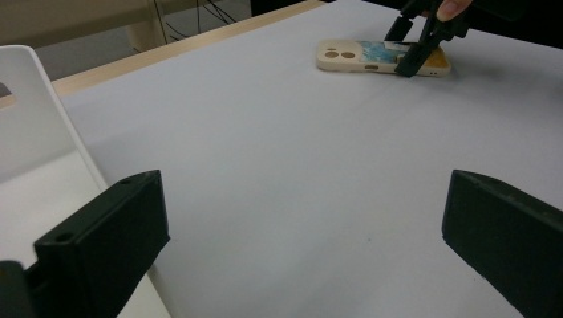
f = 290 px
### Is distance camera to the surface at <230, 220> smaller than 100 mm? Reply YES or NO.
NO

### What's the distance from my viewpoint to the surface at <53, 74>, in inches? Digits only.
68.8

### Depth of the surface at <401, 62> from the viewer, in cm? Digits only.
34.6

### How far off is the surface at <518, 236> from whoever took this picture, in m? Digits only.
0.066

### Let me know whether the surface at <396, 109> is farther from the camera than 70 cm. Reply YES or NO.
NO

